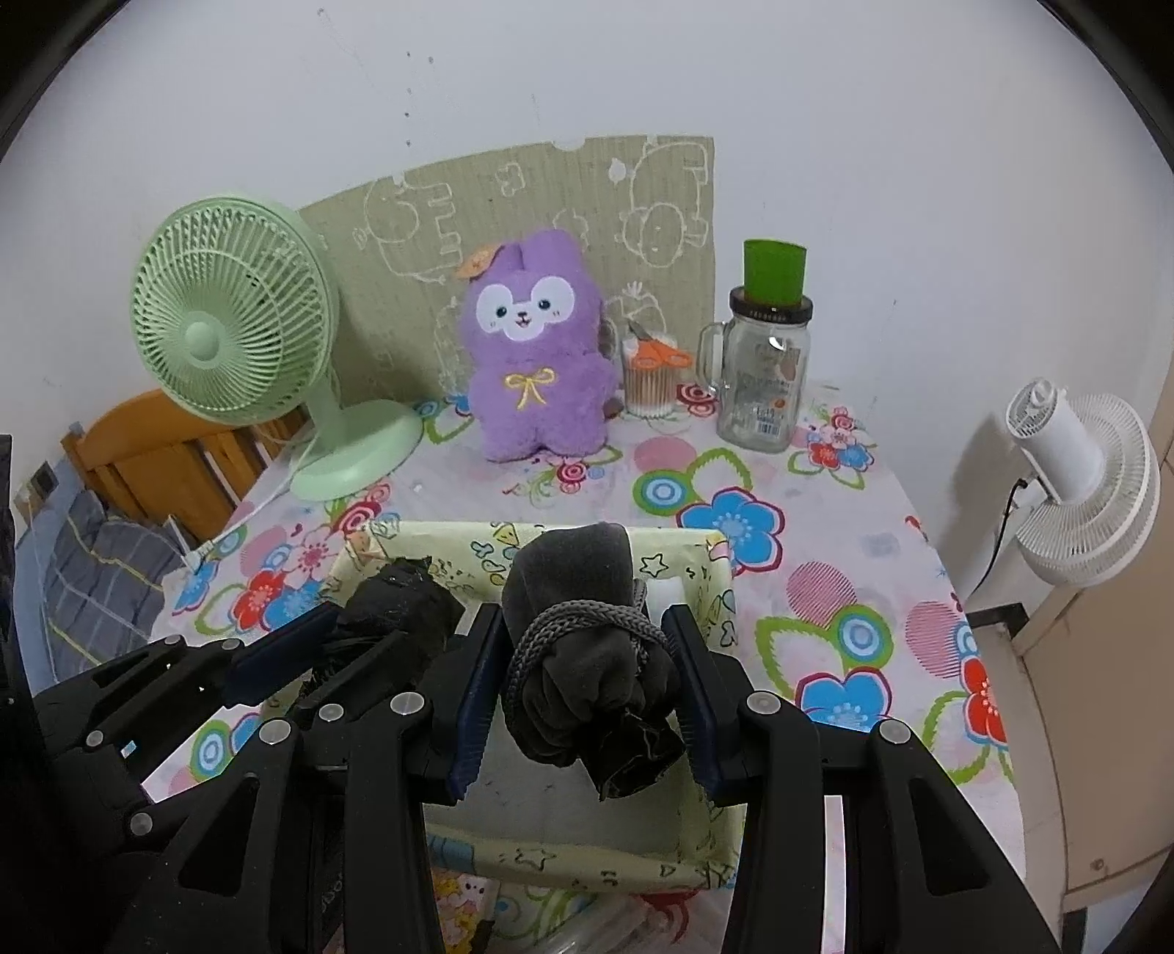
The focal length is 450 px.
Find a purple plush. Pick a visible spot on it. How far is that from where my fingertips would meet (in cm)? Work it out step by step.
Where the fingertips would meet: pixel (587, 627), depth ≈ 12.9 cm
Purple plush: pixel (539, 360), depth ≈ 37.0 cm
Forward = object depth - fingertip depth = 37.0 - 12.9 = 24.1 cm
Right of the fingertips ≈ -3.8 cm
Down from the fingertips ≈ -15.7 cm
Straight-line distance = √(forward² + right² + down²) = √(24.1² + (-3.8)² + (-15.7)²) = 29.0 cm
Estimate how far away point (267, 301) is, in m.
0.243
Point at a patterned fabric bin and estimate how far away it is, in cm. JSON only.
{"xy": [704, 837], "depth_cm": 12.0}
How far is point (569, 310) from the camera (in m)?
0.370
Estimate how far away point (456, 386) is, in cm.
52.5
